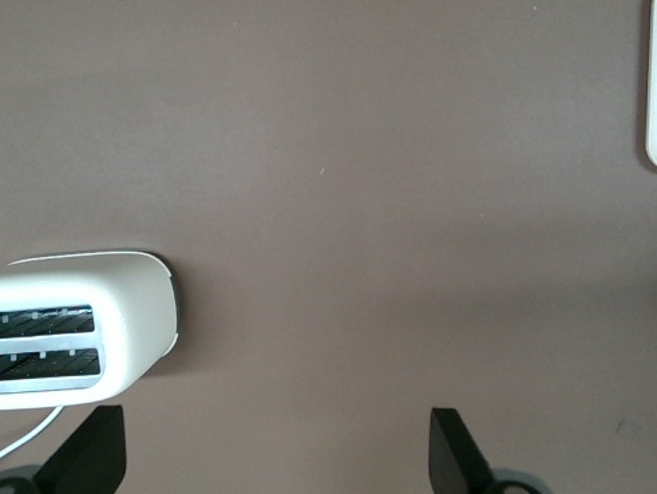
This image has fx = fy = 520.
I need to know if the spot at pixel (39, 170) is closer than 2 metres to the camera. Yes.
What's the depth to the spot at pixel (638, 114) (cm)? ~61.1 centimetres.
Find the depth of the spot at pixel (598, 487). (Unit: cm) ~65.5 centimetres.
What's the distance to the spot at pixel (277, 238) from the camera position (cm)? ~62.3 centimetres.
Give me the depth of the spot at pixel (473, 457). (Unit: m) ~0.122 metres.
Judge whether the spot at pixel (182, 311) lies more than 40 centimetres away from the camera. Yes.
